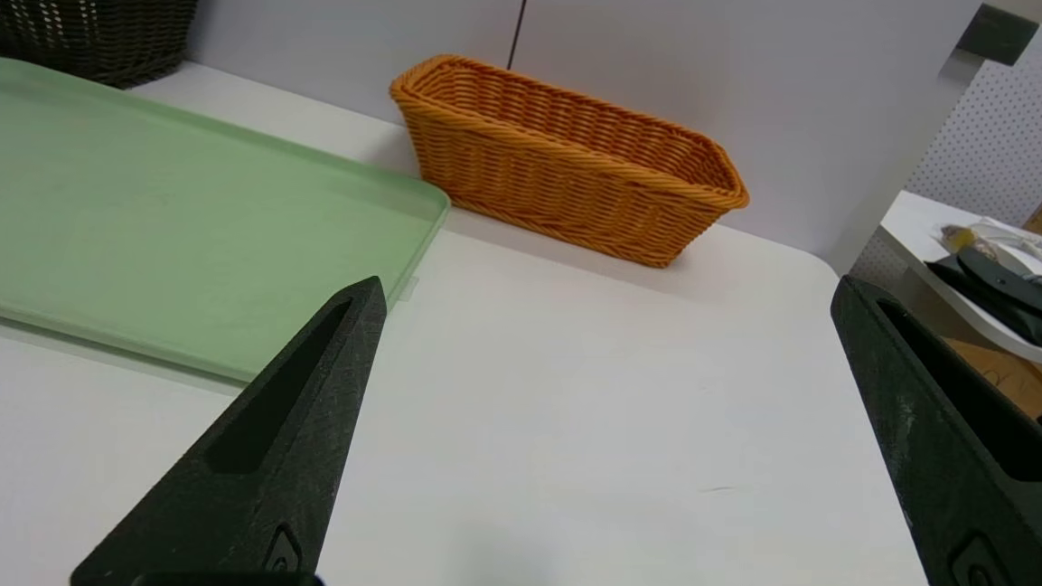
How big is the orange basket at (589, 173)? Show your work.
Physical size ≈ 25.4 cm
Edges: (402, 112), (720, 215)
Apparent size = √((720 − 402)² + (215 − 112)²) = 334 px
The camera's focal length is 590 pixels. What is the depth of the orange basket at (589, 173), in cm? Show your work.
Distance = focal length × physical size ÷ apparent size = 590 × 25.4 ÷ 334 = 44.9 cm
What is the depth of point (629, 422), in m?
0.33
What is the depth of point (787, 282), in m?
0.57
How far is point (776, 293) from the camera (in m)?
0.55
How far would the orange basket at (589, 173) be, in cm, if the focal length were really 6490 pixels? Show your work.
Distance = focal length × physical size ÷ apparent size = 6490 × 25.4 ÷ 334 = 493.6 cm
